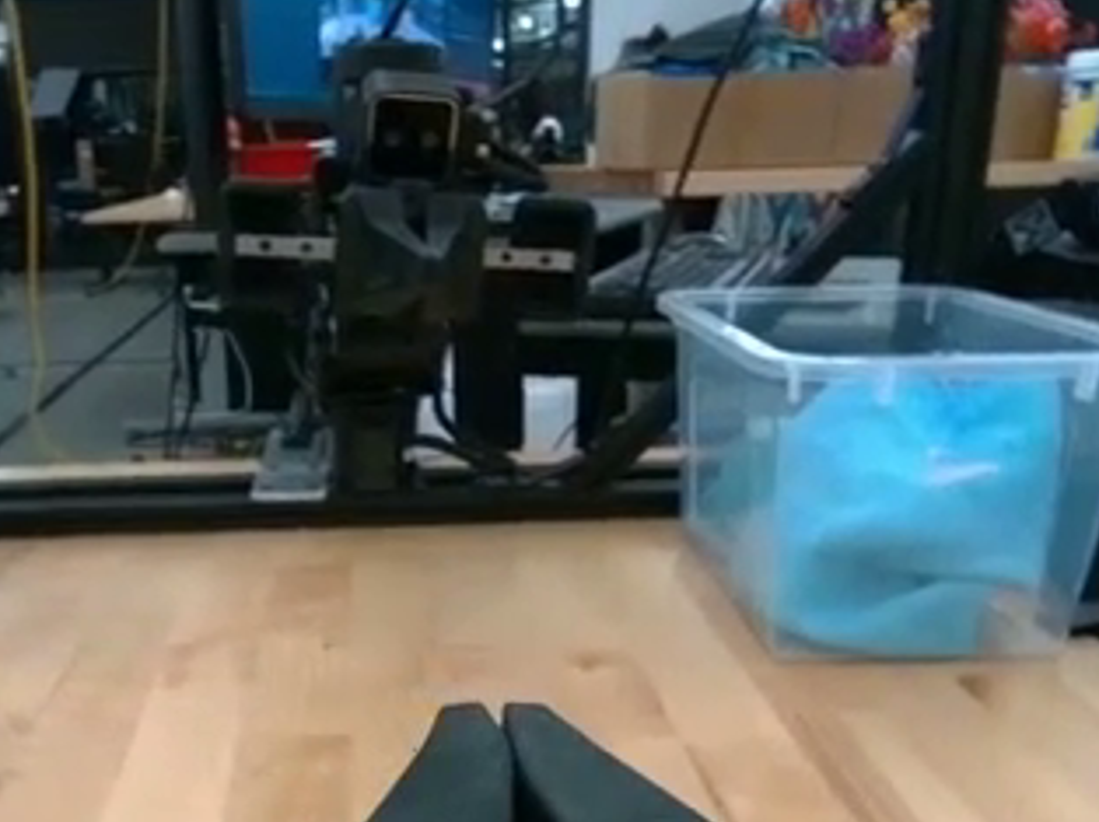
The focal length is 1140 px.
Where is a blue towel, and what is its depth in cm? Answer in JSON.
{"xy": [922, 470], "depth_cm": 50.8}
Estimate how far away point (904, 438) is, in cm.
50.2
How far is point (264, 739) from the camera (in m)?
0.498
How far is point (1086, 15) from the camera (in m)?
2.422
